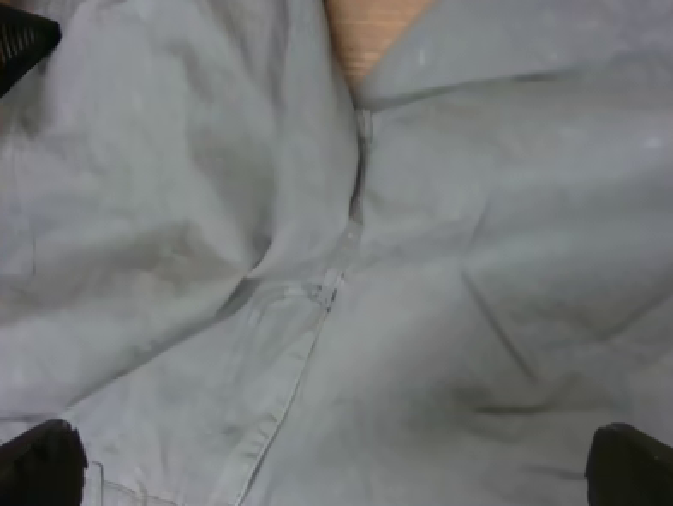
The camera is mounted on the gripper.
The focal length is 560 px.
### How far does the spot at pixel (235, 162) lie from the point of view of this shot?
around 14.3 inches

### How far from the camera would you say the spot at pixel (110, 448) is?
around 15.3 inches

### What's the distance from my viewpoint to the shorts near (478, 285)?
around 12.3 inches

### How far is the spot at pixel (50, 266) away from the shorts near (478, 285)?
around 12.1 inches

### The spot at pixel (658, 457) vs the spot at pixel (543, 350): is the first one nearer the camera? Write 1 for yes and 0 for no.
1

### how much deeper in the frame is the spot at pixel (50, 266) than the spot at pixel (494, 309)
around 3.9 inches

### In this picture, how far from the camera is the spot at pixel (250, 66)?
around 14.2 inches

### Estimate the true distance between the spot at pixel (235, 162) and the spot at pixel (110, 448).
around 8.6 inches

